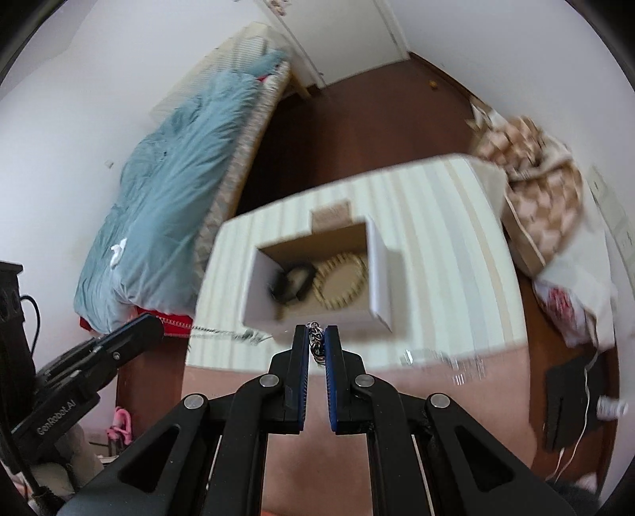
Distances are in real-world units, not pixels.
distance between the spot at pixel (216, 163) and the spot at pixel (356, 115)	109.7 centimeters
measured depth of the spot at pixel (278, 168)	144.1 centimeters
distance from camera to the spot at pixel (283, 416)	6.5 centimeters
less depth (the spot at pixel (373, 133) vs the spot at pixel (133, 166))	The spot at pixel (373, 133)
the spot at pixel (356, 115) camera range	133.4 centimeters
